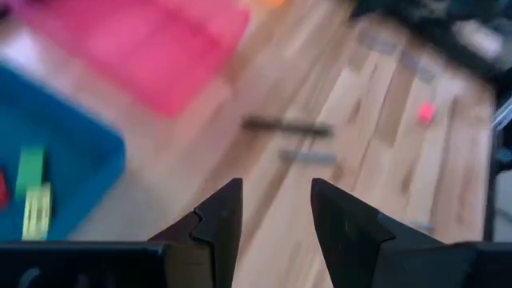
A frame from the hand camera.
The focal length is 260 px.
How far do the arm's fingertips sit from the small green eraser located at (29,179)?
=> Approx. 282mm
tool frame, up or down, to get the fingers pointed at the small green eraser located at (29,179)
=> Down
